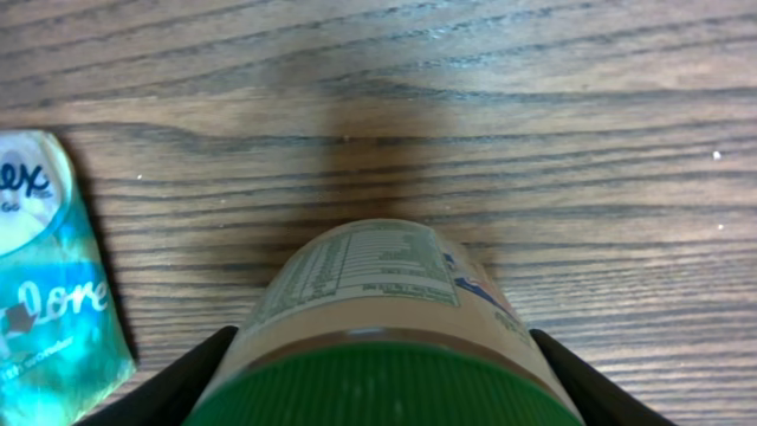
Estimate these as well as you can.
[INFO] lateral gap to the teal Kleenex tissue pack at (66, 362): 3.0 in to the left
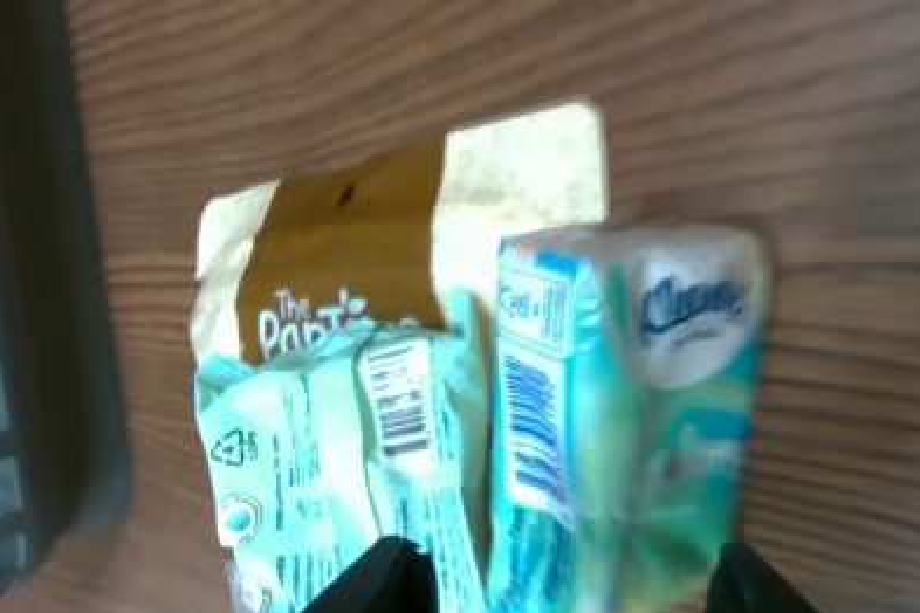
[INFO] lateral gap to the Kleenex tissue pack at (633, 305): 0.5 in to the right
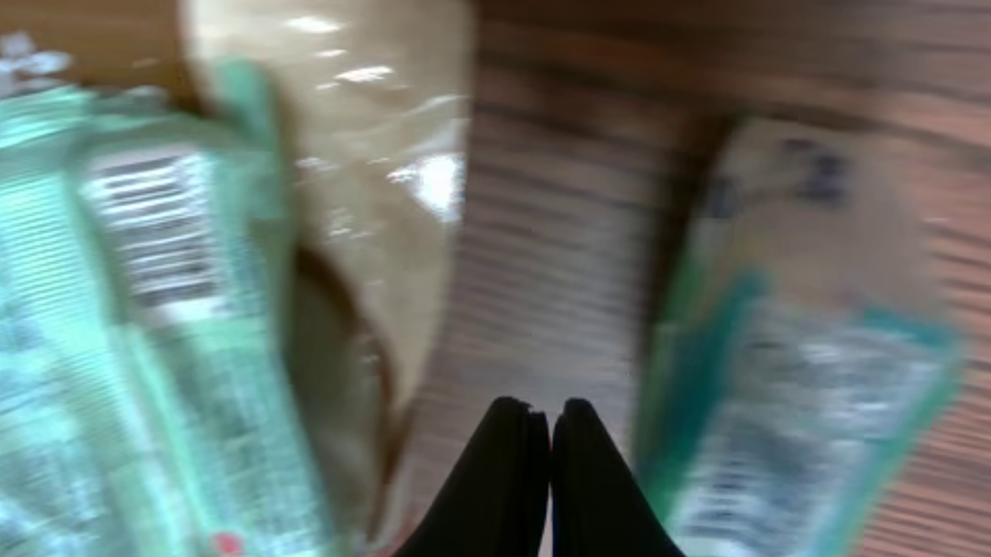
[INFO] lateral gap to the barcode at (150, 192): 2.3 in to the left
